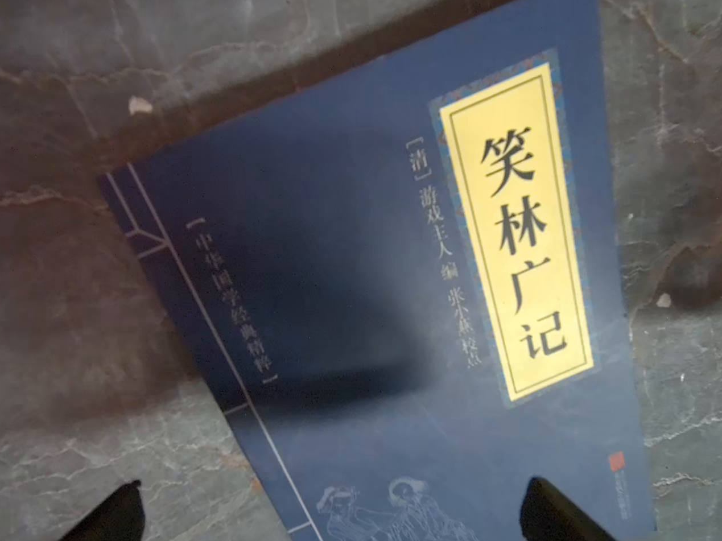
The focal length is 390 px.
> To slide the yellow label near (502, 135) toward the navy book near (369, 239), which way should I push it, right or left, from the camera's view?
left
> Switching this landscape shot to portrait by rotating it 90 degrees to the right, is the navy book near (369, 239) below or above the yellow label near (502, 135)?
above
